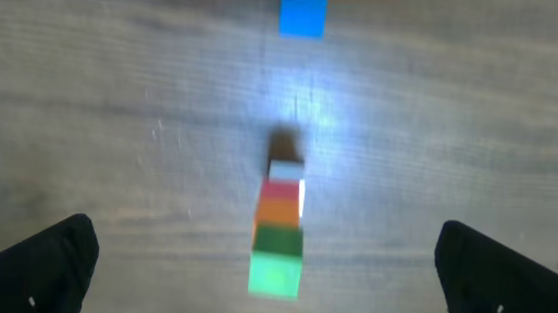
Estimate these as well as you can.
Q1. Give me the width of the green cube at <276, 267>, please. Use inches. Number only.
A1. 1

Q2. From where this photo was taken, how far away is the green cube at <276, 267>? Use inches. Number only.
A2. 7

